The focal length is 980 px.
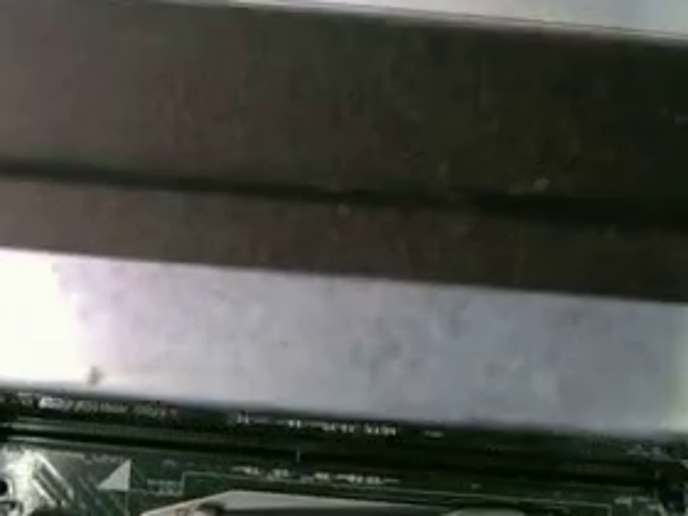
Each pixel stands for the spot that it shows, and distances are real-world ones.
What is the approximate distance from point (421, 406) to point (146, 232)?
0.01 m

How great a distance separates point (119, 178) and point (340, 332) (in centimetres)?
1.2

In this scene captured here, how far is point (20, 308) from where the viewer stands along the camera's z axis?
4.6 centimetres

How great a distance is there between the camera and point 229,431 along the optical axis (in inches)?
7.68

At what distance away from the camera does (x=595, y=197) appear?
1.71 inches

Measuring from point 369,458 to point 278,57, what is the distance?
0.16 m

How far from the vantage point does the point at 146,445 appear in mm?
197

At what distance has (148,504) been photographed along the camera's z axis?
0.649 feet

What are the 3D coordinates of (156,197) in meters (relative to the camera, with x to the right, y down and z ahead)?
(-0.009, -0.003, 0.046)

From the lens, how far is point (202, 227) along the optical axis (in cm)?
4.5

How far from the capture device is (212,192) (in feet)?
0.15

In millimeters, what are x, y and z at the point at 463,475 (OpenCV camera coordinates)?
(24, 43, 193)

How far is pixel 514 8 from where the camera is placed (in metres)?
0.22

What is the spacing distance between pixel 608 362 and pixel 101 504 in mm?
171

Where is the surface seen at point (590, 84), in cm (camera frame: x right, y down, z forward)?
(1.1, -0.8, 4.3)

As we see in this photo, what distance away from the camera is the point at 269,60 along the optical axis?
0.04 metres

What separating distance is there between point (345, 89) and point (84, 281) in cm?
1.5
